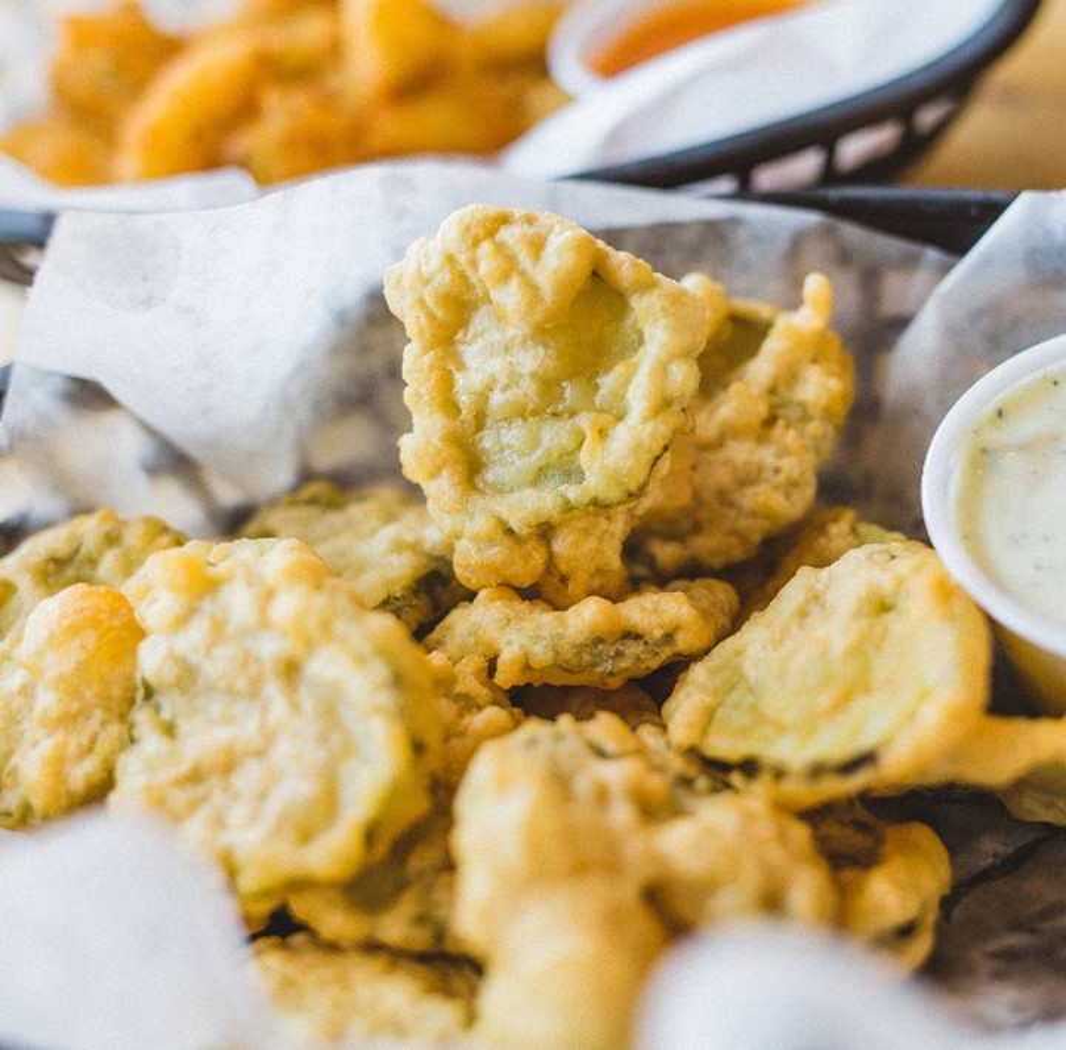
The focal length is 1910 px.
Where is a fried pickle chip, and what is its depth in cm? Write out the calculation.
Pixel: (539, 393)
Endpoints: (524, 212), (554, 603)
Size in the image = √((554 − 524)² + (603 − 212)²) = 392 px
True size ≈ 5.0 cm
Distance from the camera = focal length × true size / size in the image = 1910 × 5.0 / 392 = 24.4 cm
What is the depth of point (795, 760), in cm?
21.8
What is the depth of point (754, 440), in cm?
26.4
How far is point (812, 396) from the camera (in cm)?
26.3
